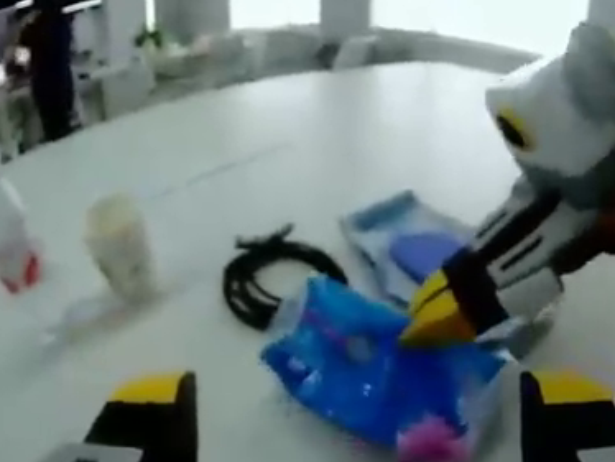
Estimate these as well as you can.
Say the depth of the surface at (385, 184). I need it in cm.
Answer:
46
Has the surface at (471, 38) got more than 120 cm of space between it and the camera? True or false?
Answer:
true
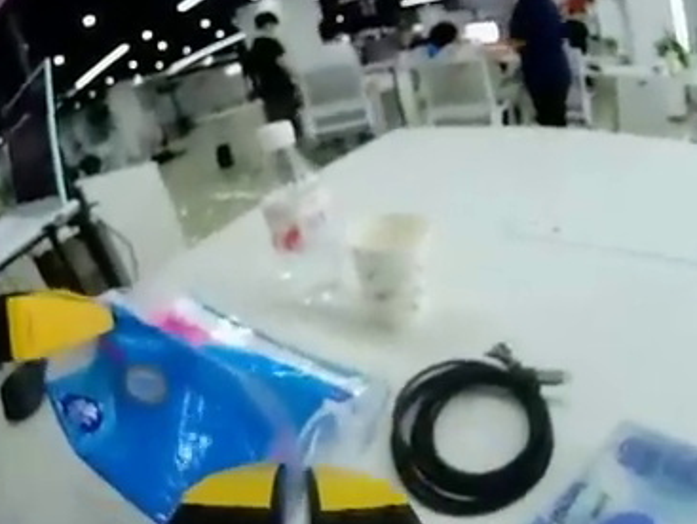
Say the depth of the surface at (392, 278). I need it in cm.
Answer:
31
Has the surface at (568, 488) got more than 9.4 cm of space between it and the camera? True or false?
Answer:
true
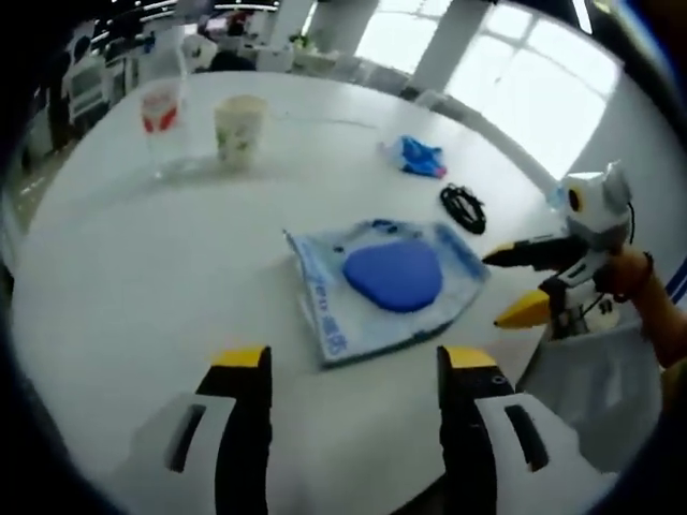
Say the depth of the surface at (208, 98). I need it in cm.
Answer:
37
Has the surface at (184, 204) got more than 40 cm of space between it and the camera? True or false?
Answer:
false
